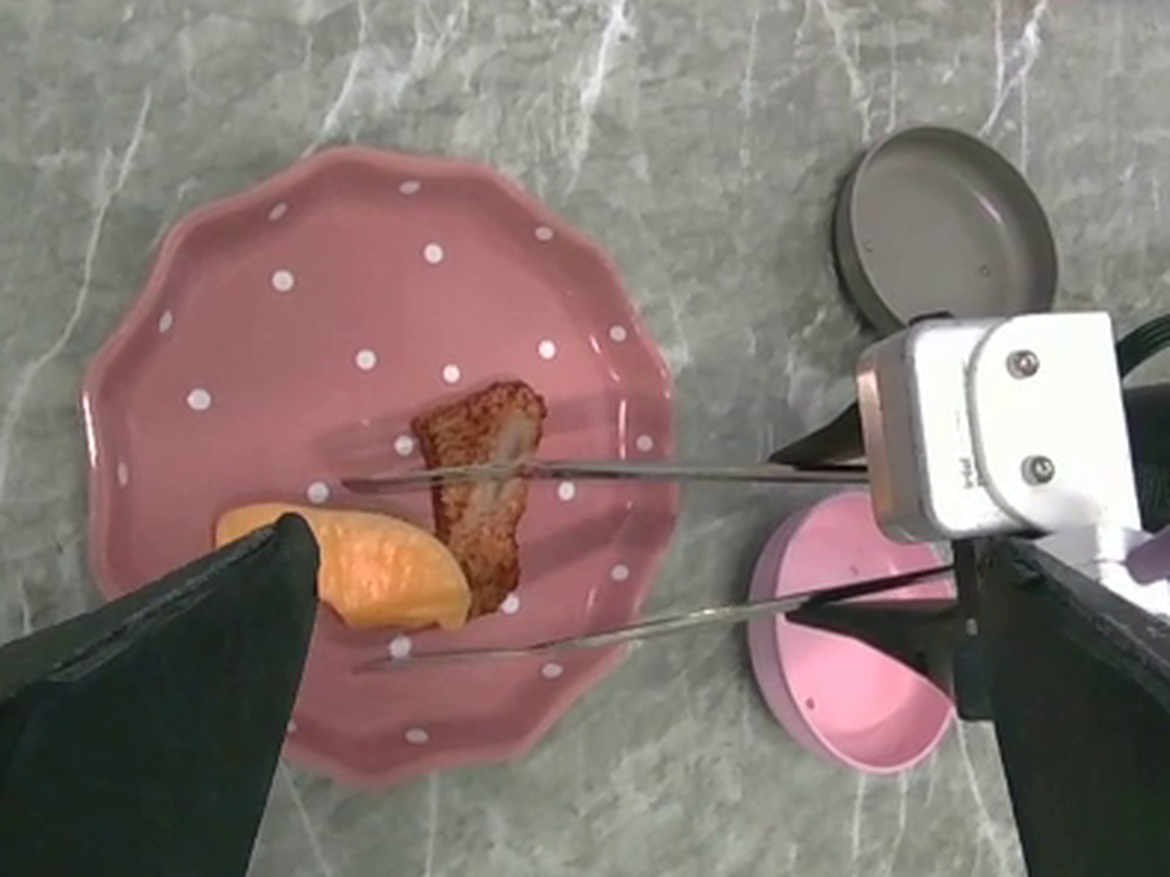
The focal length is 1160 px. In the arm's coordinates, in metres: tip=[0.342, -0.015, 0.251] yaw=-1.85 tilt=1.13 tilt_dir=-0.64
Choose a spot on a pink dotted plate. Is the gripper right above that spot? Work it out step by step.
Pink dotted plate: pixel (359, 291)
Spot straight below the gripper: (188, 556)
Gap right in the picture ≈ 0.044 m
Gap up in the picture ≈ 0.085 m
Picture right, in the arm's axes = (cos(yaw), sin(yaw)) = (cos(-1.85), sin(-1.85)) = (-0.276, -0.961)
Picture up, in the arm's axes = (-sin(yaw), cos(yaw)) = (0.961, -0.276)
Move = gap right × picture right + gap up × picture up = 0.044 × (-0.276, -0.961) + 0.085 × (0.961, -0.276) = (0.070, -0.066) m
Goal = tip + move = (0.342, -0.015) + (0.070, -0.066) = (0.412, -0.081) m
Length of the move = √(0.070² + (-0.066)²) = 0.096 m
Lined up (within 0.02 m)? 0.096 ≥ 0.02, so no
